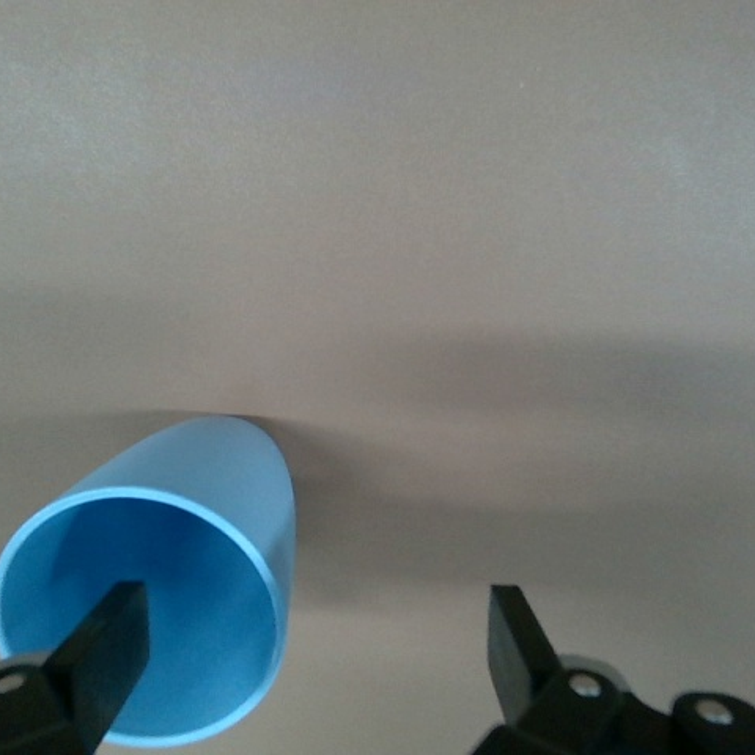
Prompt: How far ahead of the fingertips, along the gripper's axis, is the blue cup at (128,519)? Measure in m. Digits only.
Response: 0.064

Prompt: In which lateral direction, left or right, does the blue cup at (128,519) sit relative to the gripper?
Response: left

